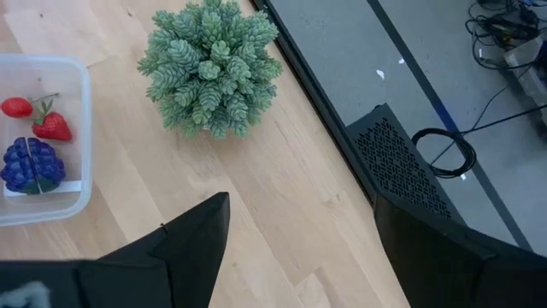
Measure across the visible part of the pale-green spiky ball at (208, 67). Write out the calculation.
True span: about 14.4 cm
Edges: (140, 60), (278, 75)
Span in pixels = sqrt((278 - 140)^2 + (75 - 60)^2) = 139 px
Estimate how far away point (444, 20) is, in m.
1.710
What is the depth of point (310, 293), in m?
0.365
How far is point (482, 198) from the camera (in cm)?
152.9
